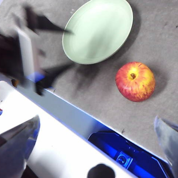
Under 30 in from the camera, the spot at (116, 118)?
Yes.
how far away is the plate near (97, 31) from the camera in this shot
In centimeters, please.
45.0 cm.
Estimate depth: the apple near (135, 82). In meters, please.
0.285 m.
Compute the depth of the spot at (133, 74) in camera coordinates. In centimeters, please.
29.7 cm.
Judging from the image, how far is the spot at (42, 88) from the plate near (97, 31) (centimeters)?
24.4 cm.
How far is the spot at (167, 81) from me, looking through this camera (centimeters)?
32.0 cm.
